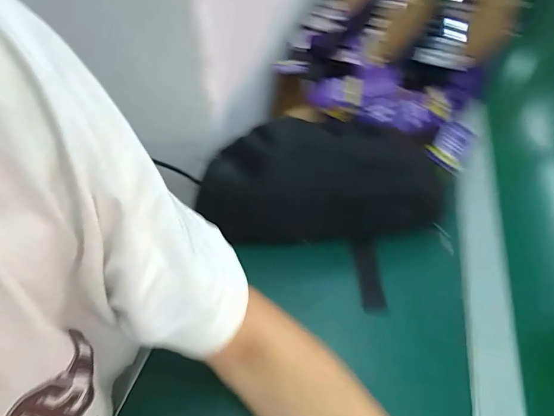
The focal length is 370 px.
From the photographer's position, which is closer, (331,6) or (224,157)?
(224,157)

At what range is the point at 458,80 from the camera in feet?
1.827

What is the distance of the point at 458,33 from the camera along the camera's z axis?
625 mm

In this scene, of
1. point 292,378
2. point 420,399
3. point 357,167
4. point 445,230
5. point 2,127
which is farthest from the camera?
point 420,399

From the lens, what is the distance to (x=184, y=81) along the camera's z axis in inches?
15.63

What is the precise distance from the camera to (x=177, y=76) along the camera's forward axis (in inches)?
15.54

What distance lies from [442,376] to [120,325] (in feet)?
1.438

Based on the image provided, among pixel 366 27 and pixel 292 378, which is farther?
pixel 366 27

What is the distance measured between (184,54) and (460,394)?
1.744 feet

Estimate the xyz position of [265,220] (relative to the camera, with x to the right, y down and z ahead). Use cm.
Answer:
(-1.3, 1.5, 42.9)

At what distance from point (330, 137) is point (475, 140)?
0.240m

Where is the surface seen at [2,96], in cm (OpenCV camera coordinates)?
(-10.9, -4.4, 14.7)

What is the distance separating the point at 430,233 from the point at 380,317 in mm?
147

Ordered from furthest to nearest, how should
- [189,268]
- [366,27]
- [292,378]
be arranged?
[366,27], [292,378], [189,268]

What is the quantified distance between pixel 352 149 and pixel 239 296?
20.3cm

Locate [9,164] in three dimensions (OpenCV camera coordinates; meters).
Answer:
(-0.111, -0.018, 0.154)

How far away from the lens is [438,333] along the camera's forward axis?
1.622 ft

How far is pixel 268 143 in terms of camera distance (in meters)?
0.395

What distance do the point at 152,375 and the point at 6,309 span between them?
208 mm

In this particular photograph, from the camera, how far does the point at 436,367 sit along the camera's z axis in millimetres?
501

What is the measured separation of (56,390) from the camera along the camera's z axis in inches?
8.24

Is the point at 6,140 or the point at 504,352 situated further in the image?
the point at 504,352

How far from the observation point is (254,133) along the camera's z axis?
395mm
